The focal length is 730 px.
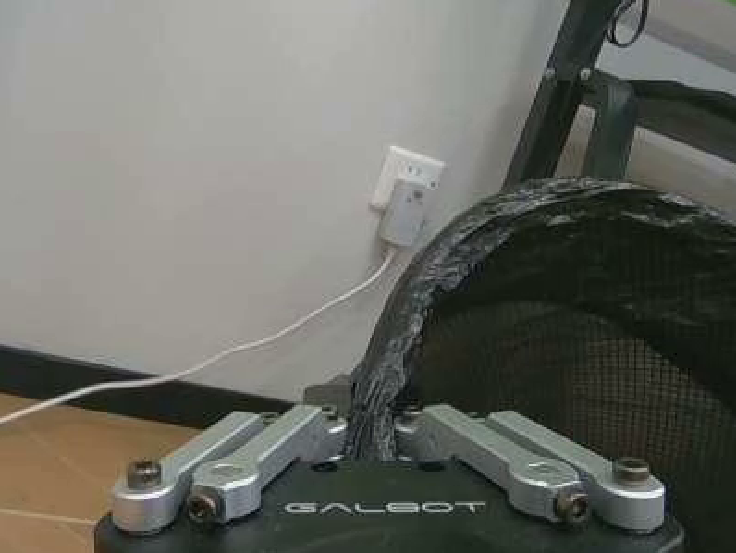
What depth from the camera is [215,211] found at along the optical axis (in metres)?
0.902

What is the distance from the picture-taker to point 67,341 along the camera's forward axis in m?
0.892

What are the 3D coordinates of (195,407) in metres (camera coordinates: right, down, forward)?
(-0.230, 0.173, 0.963)

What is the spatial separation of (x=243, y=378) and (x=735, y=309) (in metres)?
0.776

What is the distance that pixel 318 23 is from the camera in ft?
2.859

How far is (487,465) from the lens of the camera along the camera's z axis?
157 mm

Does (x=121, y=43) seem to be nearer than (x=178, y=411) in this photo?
Yes

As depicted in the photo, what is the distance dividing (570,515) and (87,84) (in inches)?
31.82

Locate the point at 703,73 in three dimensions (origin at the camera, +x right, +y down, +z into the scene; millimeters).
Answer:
(488, -297, 1069)

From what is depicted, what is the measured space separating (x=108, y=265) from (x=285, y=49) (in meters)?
0.344

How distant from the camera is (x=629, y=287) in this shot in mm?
283

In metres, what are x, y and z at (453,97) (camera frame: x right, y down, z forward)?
(0.113, -0.237, 0.956)

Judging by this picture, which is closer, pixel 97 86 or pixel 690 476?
pixel 690 476

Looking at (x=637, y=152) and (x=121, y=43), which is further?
(x=637, y=152)

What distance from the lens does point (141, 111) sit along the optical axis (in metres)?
0.838

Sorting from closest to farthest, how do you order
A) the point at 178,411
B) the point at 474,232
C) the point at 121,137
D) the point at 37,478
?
the point at 474,232, the point at 37,478, the point at 121,137, the point at 178,411

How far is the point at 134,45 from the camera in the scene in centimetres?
81.3

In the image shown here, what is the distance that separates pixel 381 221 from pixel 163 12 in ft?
1.242

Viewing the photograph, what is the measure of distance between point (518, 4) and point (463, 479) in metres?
0.902

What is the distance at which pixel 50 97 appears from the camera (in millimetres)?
802

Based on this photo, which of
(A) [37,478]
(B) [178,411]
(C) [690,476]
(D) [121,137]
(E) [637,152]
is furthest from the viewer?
(E) [637,152]

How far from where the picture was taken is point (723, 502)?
0.949 feet

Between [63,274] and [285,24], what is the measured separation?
0.406 metres
